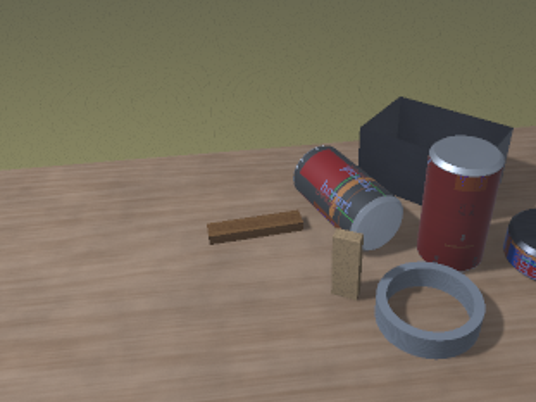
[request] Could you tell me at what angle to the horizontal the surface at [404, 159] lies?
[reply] 90 degrees
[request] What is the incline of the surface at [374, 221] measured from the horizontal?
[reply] 90 degrees
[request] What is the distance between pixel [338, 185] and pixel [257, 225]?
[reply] 99 millimetres
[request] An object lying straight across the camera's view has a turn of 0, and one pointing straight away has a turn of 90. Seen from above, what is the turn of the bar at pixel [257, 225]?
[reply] 10 degrees
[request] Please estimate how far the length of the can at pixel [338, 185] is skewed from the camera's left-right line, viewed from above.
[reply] 62 degrees
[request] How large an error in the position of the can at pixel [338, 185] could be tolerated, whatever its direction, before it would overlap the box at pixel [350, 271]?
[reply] 39 millimetres
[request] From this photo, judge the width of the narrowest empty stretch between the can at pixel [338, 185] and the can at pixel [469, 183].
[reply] 18 millimetres
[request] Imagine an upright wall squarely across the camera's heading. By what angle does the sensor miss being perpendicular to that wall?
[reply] 53 degrees
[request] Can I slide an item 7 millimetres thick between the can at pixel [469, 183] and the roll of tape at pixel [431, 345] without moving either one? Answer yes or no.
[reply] yes
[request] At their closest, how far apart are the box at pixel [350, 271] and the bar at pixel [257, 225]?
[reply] 89 millimetres
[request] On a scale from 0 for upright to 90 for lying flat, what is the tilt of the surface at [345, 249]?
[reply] 1 degree
